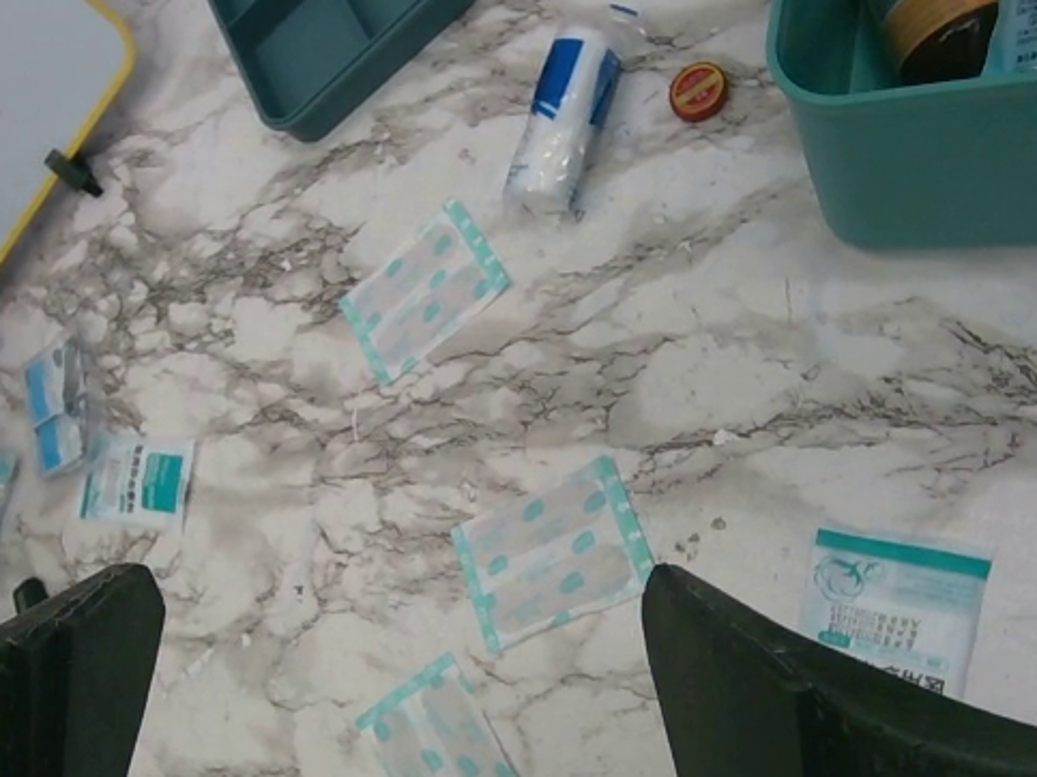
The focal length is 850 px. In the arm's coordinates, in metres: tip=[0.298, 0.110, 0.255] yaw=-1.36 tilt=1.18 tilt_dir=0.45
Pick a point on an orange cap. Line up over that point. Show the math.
Orange cap: at (703, 86)
Where the gripper would land: (712, 638)
Error right in the picture ≈ 0.024 m
Error up in the picture ≈ 0.247 m
Picture right, in the arm's axes = (cos(yaw), sin(yaw)) = (cos(-1.36), sin(-1.36)) = (0.209, -0.978)
Picture up, in the arm's axes = (-sin(yaw), cos(yaw)) = (0.978, 0.209)
Move = error right × picture right + error up × picture up = 0.024 × (0.209, -0.978) + 0.247 × (0.978, 0.209) = (0.247, 0.028) m
Target = tip + move = (0.298, 0.110) + (0.247, 0.028) = (0.545, 0.138) m
Distance to move = √(0.247² + 0.028²) = 0.249 m
Lined up already (within 0.02 m)? 0.249 ≥ 0.02, so no
